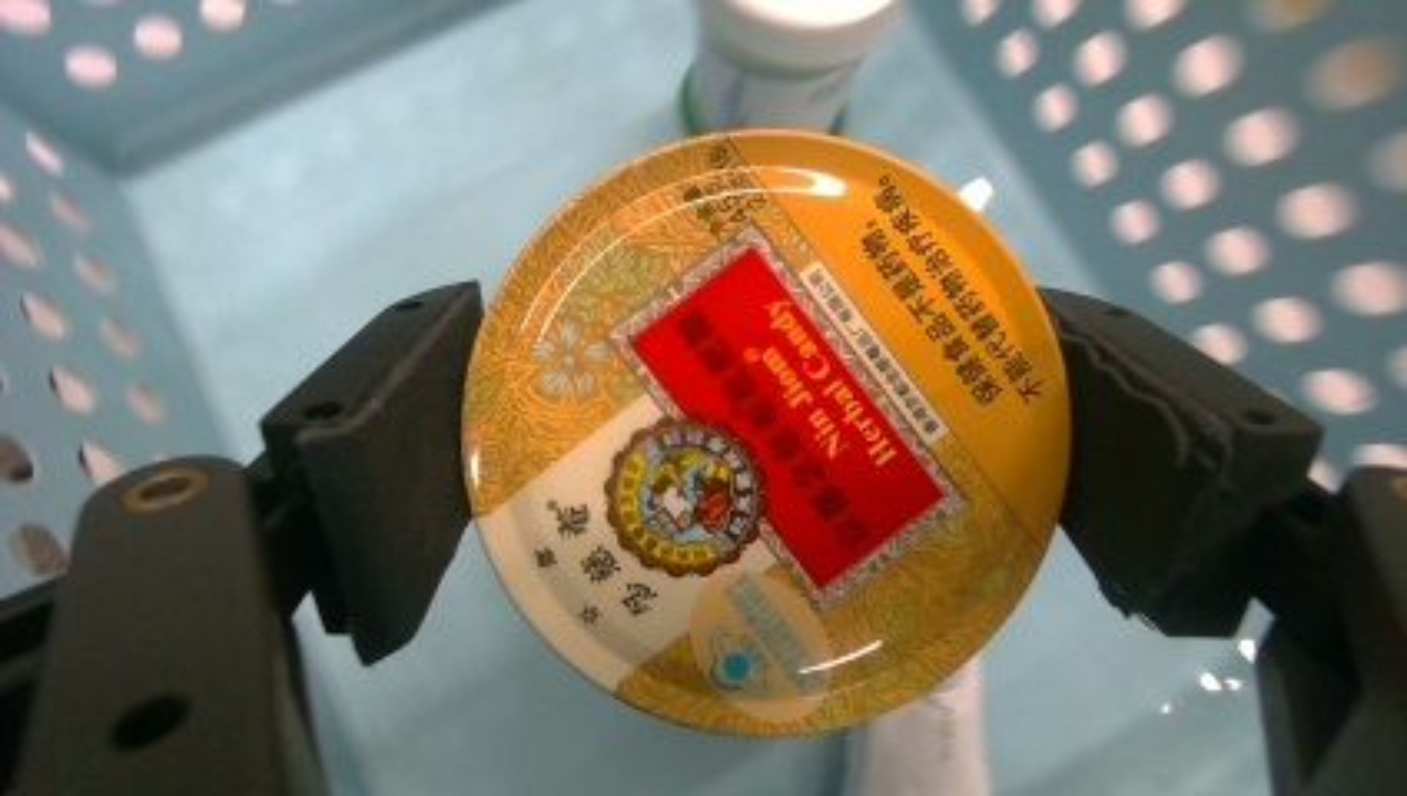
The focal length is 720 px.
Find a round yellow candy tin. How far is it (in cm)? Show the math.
Location: (768, 402)
Edge pixels: (462, 434), (1066, 434)
Size in the image = 1066 - 462 = 604 px
Real size ≈ 6.4 cm
Depth = focal length × real size / size in the image = 720 × 6.4 / 604 = 7.6 cm
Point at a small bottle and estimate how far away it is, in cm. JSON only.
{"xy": [784, 48], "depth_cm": 12.4}
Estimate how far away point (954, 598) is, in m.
0.08
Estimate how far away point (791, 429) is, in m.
0.08
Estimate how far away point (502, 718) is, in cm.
14.7
